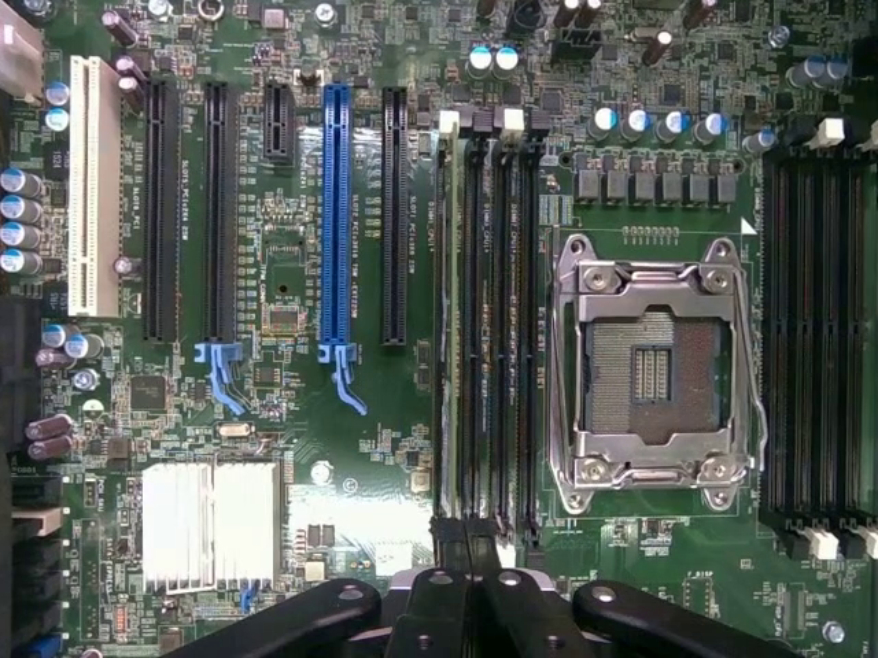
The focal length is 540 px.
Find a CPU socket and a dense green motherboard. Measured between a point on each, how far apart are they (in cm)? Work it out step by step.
CPU socket: pixel (653, 398), depth ≈ 20.1 cm
Dense green motherboard: pixel (364, 479), depth ≈ 19.7 cm
Gap in the image plane ≈ 11.1 cm
Depth gap = 20.1 − 19.7 = 0.4 cm
Total distance = √(gap in the image plane² + depth gap²) = √(11.1² + 0.4²) = 11.1 cm
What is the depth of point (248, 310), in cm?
19.5
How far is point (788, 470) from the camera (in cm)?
20.5
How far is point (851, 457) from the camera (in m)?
0.20
